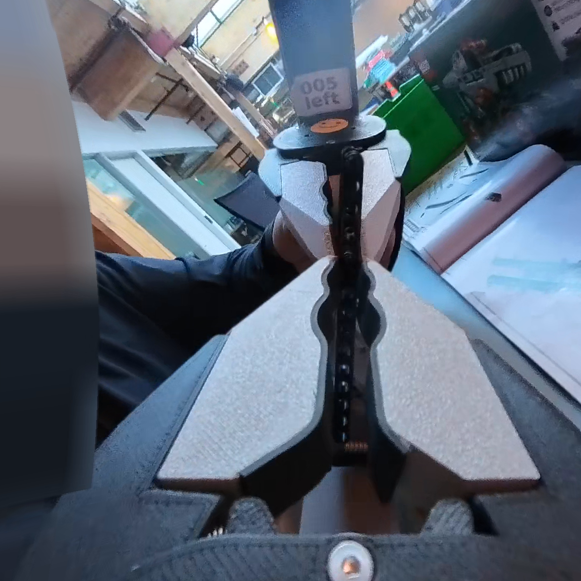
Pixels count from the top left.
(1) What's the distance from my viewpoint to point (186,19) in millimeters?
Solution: 5140 mm
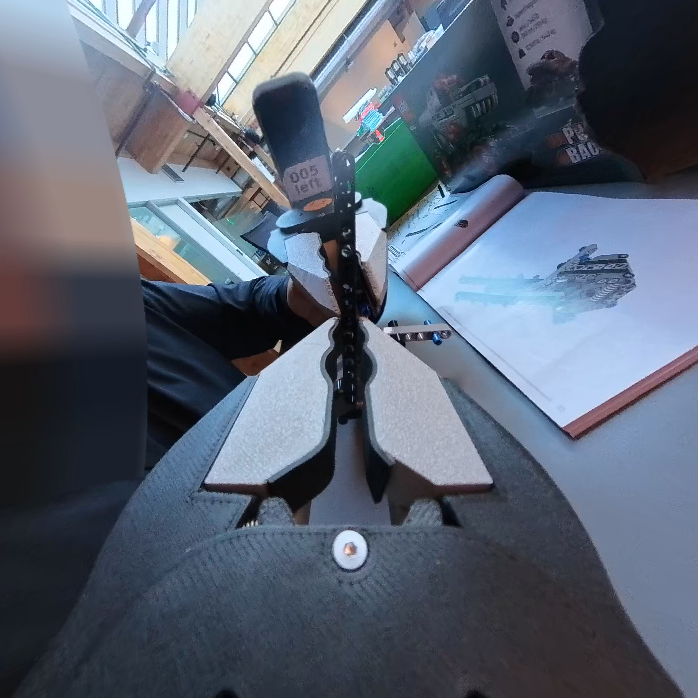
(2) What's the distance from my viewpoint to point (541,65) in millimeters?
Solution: 179 mm
